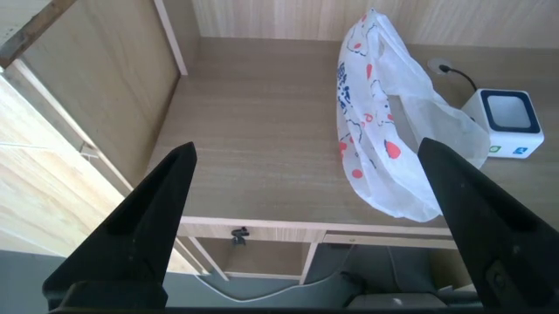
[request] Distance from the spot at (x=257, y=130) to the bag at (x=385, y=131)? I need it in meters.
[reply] 0.232 metres
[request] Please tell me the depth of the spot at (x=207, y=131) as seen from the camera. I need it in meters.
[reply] 0.539 metres
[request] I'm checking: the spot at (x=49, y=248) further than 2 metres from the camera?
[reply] No
